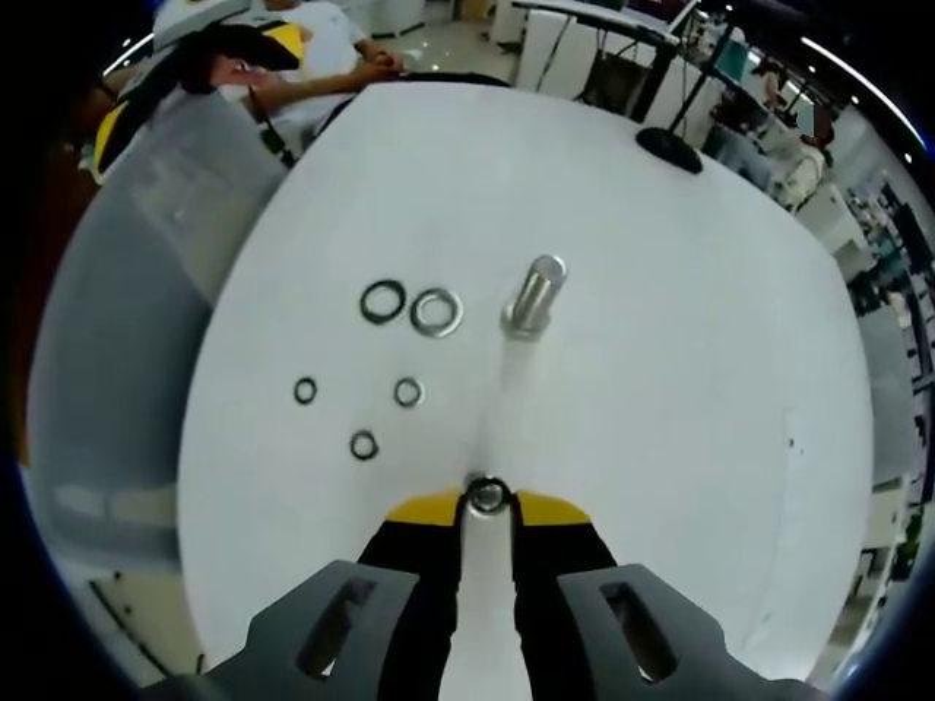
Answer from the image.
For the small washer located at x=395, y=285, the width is 34 mm.
